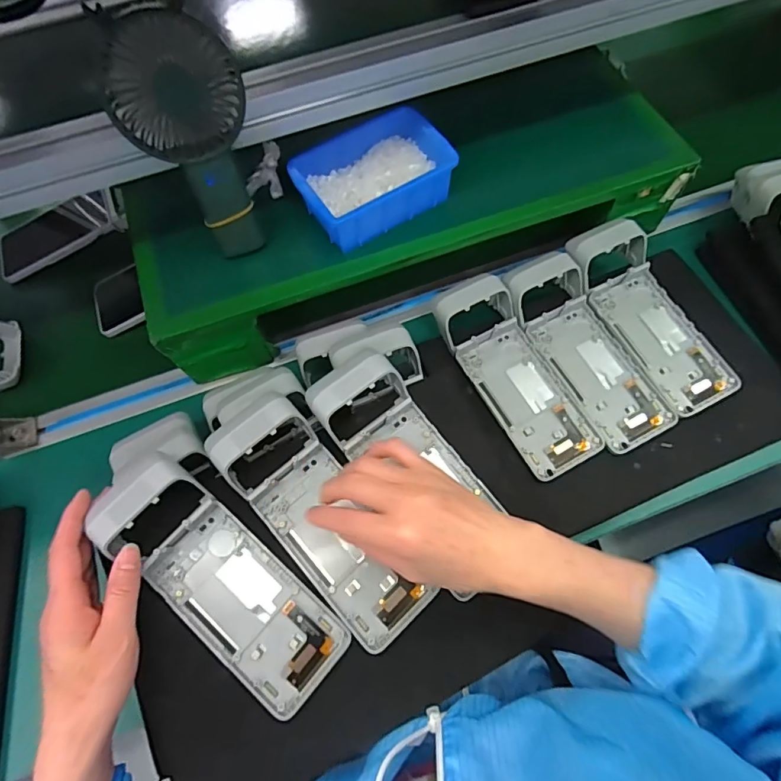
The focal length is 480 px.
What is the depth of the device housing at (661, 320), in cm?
51.7
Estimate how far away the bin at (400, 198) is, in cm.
48.8
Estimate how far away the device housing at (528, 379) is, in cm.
50.1
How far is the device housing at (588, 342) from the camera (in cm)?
50.9
